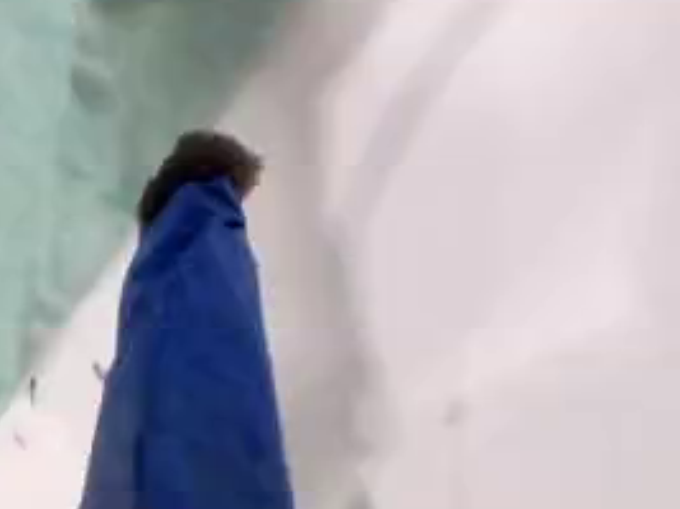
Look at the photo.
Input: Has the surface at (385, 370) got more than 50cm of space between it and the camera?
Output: No
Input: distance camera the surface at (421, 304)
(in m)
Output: 0.358
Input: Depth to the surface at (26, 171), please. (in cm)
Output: 35.4
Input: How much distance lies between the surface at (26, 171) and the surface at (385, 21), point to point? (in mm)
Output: 110
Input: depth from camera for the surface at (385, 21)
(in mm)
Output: 337
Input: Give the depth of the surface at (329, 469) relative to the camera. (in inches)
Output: 14.7
